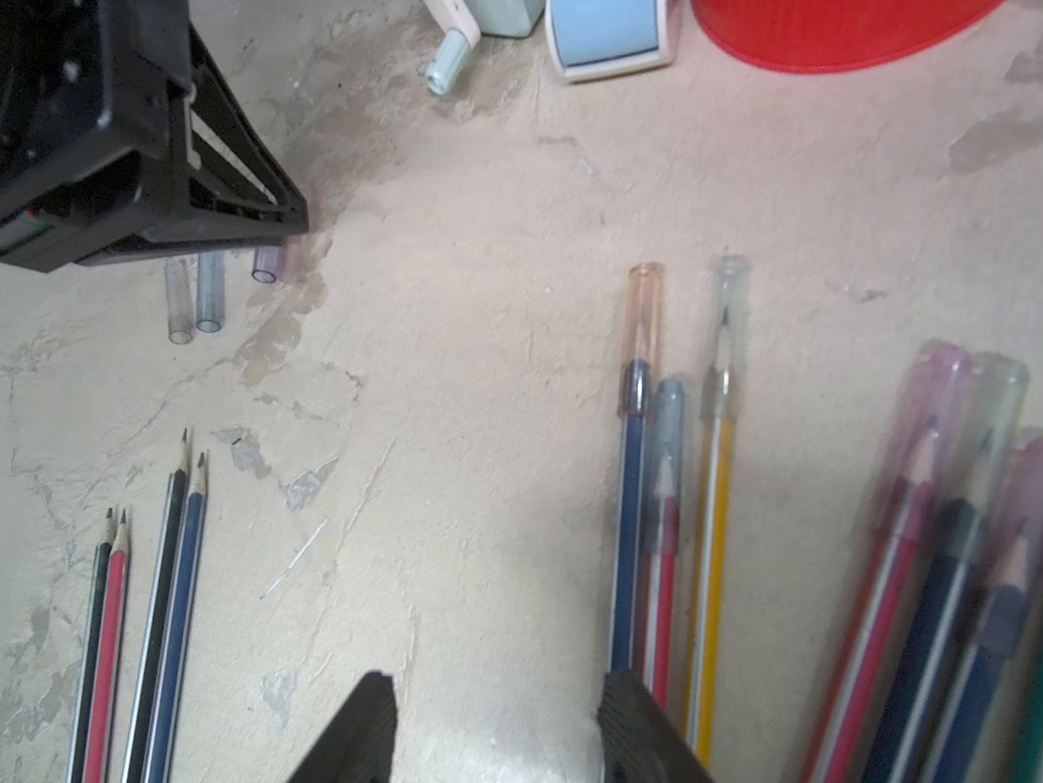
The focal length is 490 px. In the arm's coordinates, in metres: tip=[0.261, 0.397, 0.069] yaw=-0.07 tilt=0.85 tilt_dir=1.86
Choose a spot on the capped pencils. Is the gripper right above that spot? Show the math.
Capped pencils: pixel (939, 565)
Spot straight below the gripper: (571, 673)
Offset right in the image ~ 0.091 m
Offset up in the image ~ 0.026 m
Image right, in the arm's axes = (cos(yaw), sin(yaw)) = (cos(-0.07), sin(-0.07)) = (0.998, -0.070)
Image up, in the arm's axes = (-sin(yaw), cos(yaw)) = (0.070, 0.998)
Move = offset right * image right + offset up * image up = 0.091 * (0.998, -0.070) + 0.026 * (0.070, 0.998) = (0.093, 0.020) m
New position = tip + move = (0.261, 0.397) + (0.093, 0.020) = (0.354, 0.417) m
Length of the move = sqrt(0.093**2 + 0.020**2) = 0.095 m
Lined up (within 0.02 m)? 0.095 >= 0.02, so no
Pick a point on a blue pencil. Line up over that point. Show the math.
Blue pencil: pixel (630, 525)
Spot straight below the gripper: (571, 673)
Offset right in the image ~ 0.021 m
Offset up in the image ~ 0.039 m
Image right, in the arm's axes = (cos(yaw), sin(yaw)) = (cos(-0.07), sin(-0.07)) = (0.998, -0.070)
Image up, in the arm's axes = (-sin(yaw), cos(yaw)) = (0.070, 0.998)
Move = offset right * image right + offset up * image up = 0.021 * (0.998, -0.070) + 0.039 * (0.070, 0.998) = (0.024, 0.037) m
New position = tip + move = (0.261, 0.397) + (0.024, 0.037) = (0.285, 0.434) m
Length of the move = sqrt(0.024**2 + 0.037**2) = 0.044 m
Lined up already (within 0.02 m)? 0.044 >= 0.02, so no
